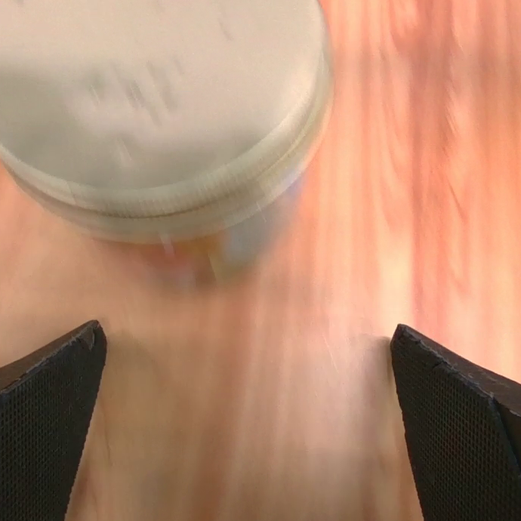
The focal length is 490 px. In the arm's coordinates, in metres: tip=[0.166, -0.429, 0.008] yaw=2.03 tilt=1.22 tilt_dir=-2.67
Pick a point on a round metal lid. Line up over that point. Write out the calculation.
Round metal lid: pixel (143, 95)
Going straight down, the gripper lands at: (247, 343)
Gap right in the image ≈ -0.019 m
Gap up in the image ≈ 0.036 m
Image right, in the arm's axes = (cos(yaw), sin(yaw)) = (cos(2.03), sin(2.03)) = (-0.443, 0.896)
Image up, in the arm's axes = (-sin(yaw), cos(yaw)) = (-0.896, -0.443)
Move = gap right · image right + gap up · image up = -0.019 · (-0.443, 0.896) + 0.036 · (-0.896, -0.443) = (-0.024, -0.033) m
Target = tip + move = (0.166, -0.429) + (-0.024, -0.033) = (0.142, -0.462) m
Distance to move = √((-0.024)² + (-0.033)²) = 0.041 m
Lined up to begin with (within 0.02 m)? 0.041 ≥ 0.02, so no
